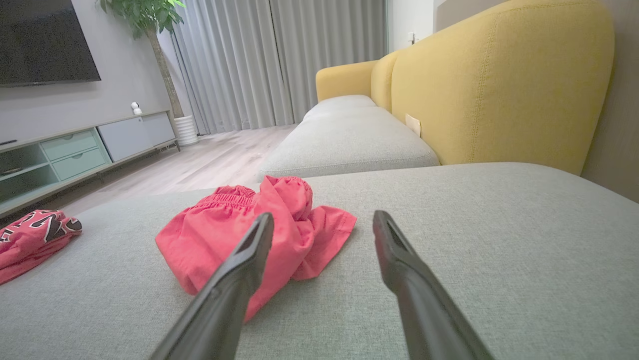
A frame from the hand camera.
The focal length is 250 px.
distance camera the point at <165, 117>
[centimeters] 283.9 cm
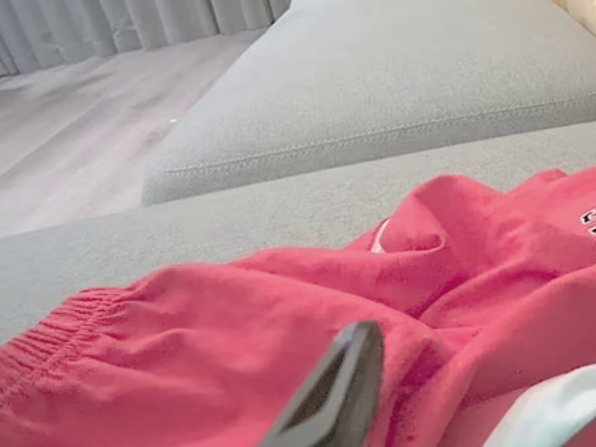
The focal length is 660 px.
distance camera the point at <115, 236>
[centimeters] 46.6 cm
